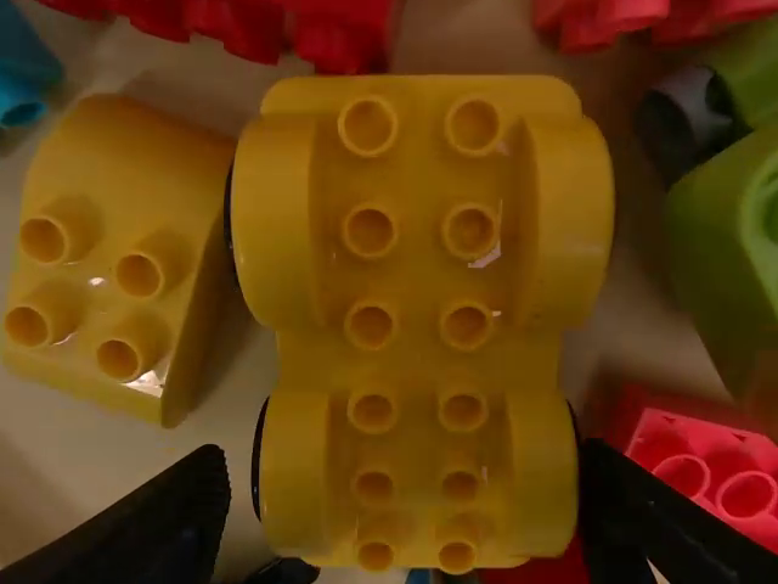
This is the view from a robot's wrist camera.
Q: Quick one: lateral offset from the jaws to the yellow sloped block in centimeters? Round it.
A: left 5
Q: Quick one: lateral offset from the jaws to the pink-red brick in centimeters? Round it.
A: right 7
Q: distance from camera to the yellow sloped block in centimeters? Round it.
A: 8
